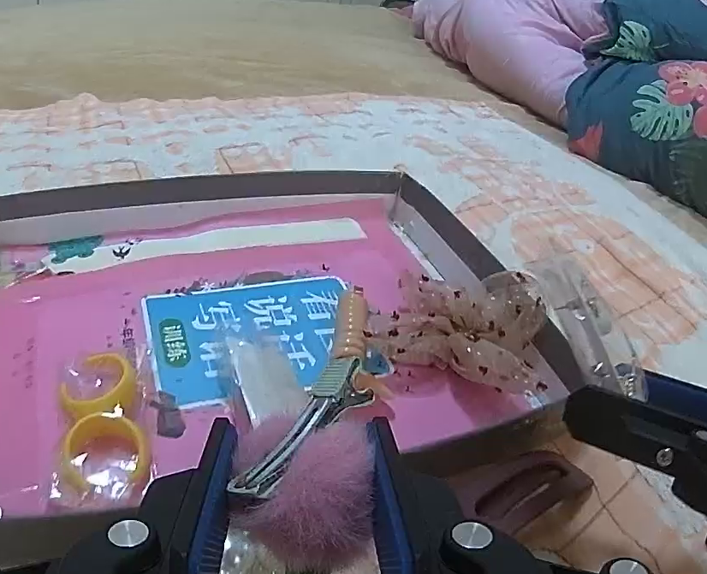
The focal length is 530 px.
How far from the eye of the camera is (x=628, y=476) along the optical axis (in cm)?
24.3

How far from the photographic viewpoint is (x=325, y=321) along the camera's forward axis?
29.6 cm

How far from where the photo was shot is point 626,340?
7.02 inches

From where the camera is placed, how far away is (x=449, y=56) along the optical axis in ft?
3.52

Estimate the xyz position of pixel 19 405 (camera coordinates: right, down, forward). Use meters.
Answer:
(-0.154, 0.055, 0.205)

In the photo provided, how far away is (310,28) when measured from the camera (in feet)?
3.74

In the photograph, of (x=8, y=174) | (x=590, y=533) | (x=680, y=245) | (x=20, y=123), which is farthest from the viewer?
(x=680, y=245)

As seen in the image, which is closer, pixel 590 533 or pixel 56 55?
pixel 590 533

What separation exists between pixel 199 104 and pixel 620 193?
0.51 m

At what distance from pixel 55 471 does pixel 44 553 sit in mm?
41

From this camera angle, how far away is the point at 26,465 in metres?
0.18

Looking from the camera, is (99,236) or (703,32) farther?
(703,32)

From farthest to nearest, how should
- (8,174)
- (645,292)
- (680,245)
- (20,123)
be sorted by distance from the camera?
(680,245) > (20,123) > (645,292) > (8,174)

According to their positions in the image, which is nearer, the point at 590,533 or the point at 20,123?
the point at 590,533

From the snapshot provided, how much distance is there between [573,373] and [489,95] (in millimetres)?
773

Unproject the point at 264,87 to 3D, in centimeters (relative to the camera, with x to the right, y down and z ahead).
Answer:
(-11.3, -26.3, 65.2)

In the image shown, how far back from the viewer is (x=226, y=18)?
3.644ft

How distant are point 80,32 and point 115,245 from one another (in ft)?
2.73

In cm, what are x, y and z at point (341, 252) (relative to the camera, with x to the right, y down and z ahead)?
(-0.8, -2.3, 35.8)

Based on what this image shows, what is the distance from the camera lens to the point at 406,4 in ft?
7.14

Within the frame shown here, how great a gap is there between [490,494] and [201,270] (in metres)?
0.21

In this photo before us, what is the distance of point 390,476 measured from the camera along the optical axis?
3.61 inches

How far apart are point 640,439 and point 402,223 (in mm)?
284
